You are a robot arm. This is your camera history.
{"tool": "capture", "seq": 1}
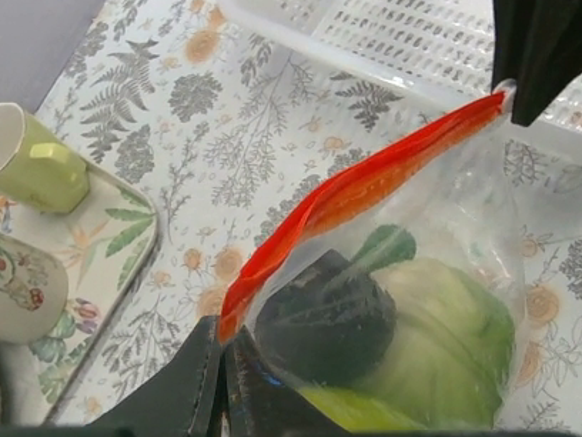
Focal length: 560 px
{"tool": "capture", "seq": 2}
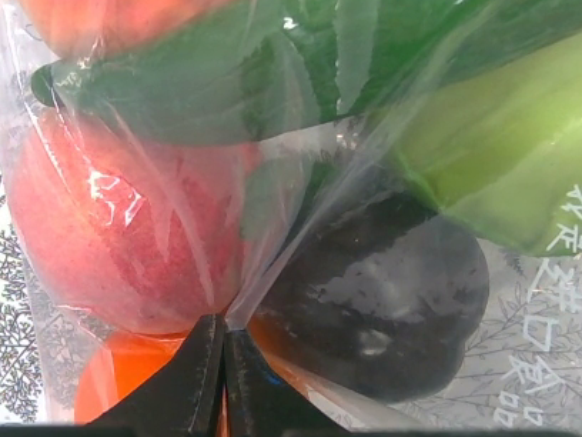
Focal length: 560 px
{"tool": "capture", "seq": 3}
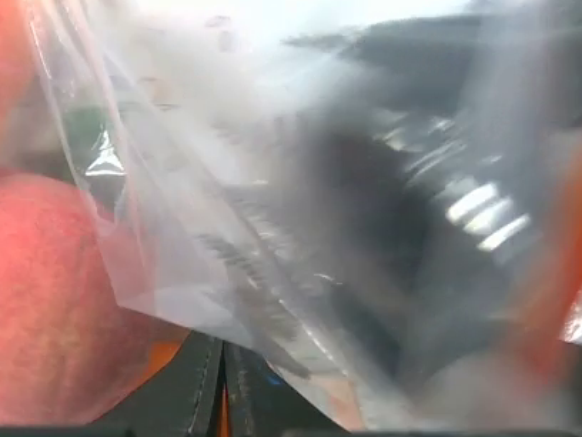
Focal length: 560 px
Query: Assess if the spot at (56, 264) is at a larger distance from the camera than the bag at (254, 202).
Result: nope
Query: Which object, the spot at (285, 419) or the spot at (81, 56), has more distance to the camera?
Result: the spot at (81, 56)
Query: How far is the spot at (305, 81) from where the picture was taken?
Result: 0.159 m
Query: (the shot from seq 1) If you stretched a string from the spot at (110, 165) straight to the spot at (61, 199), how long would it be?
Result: 0.068 m
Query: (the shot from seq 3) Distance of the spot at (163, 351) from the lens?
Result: 0.154 m
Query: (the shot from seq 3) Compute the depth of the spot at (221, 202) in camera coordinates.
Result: 0.170 m
